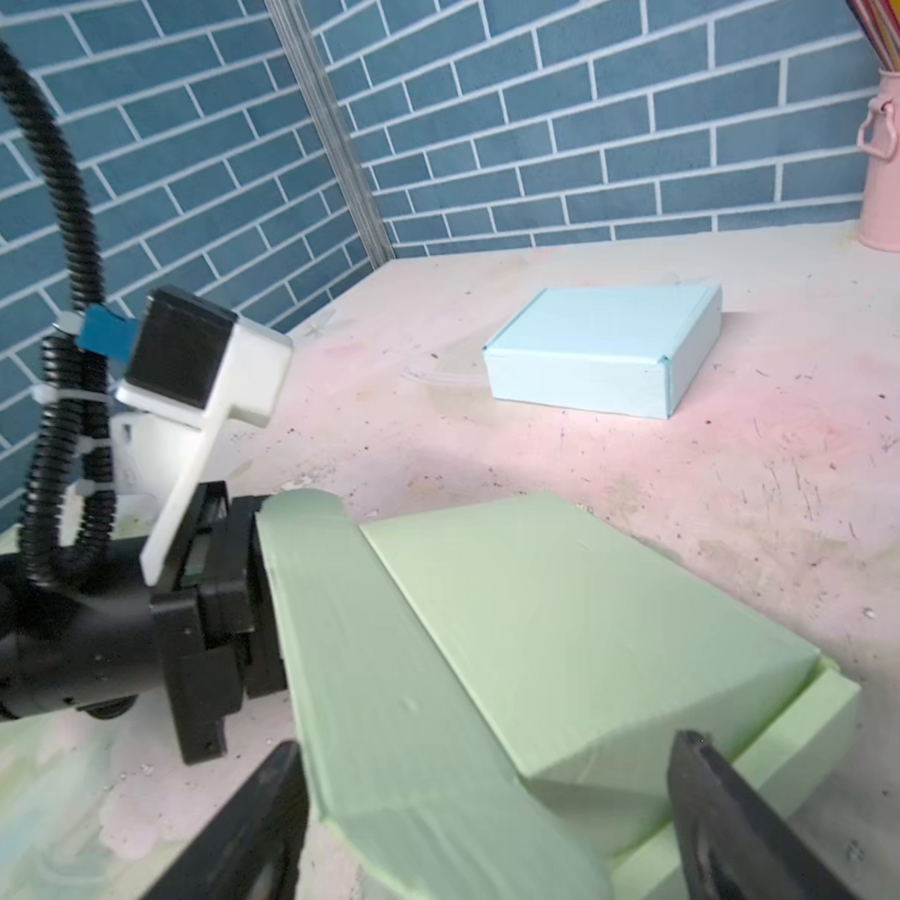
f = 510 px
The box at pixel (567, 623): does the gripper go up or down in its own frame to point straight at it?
Move down.
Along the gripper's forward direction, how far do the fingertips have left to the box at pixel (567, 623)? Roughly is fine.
Close to 6 centimeters.
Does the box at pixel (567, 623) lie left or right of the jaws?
My answer: right.
